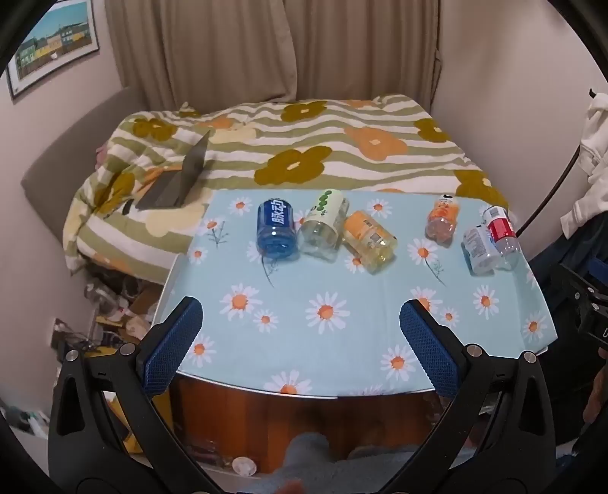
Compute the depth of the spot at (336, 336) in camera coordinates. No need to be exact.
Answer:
About 305 millimetres.
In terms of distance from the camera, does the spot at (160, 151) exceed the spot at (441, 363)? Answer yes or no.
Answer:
yes
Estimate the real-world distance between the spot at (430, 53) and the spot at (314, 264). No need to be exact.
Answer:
It comes to 1595 millimetres.
